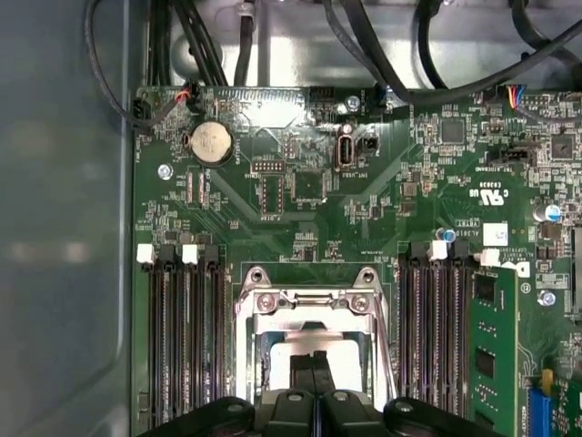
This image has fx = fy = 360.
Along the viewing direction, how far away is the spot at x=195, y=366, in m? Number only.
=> 0.178
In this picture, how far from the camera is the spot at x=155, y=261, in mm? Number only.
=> 170
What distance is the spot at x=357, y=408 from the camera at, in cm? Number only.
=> 10.1
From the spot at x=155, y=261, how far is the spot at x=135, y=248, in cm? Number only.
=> 1.8
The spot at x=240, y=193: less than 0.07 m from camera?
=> No.
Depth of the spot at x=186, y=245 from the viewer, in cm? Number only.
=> 16.3
